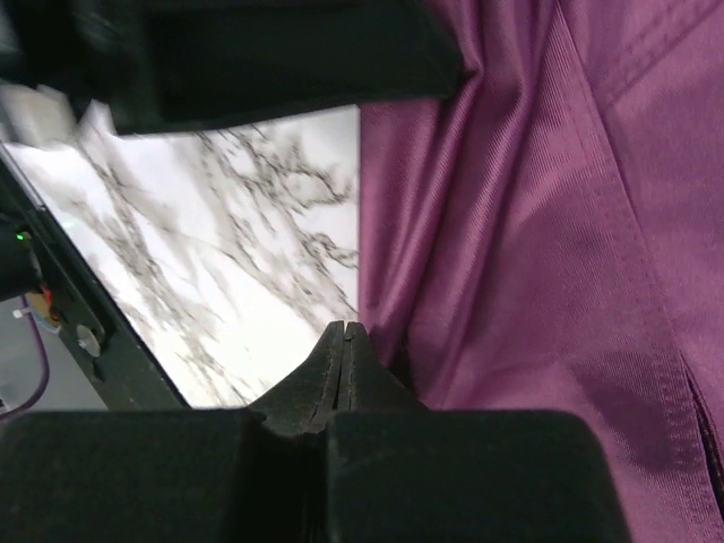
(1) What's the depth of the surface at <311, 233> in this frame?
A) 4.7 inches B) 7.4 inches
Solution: B) 7.4 inches
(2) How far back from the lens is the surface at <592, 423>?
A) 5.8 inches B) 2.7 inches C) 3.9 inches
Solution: A) 5.8 inches
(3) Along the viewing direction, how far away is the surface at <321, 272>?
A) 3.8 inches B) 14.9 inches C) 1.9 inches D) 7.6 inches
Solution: D) 7.6 inches
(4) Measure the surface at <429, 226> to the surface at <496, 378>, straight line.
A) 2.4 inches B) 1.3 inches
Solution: A) 2.4 inches
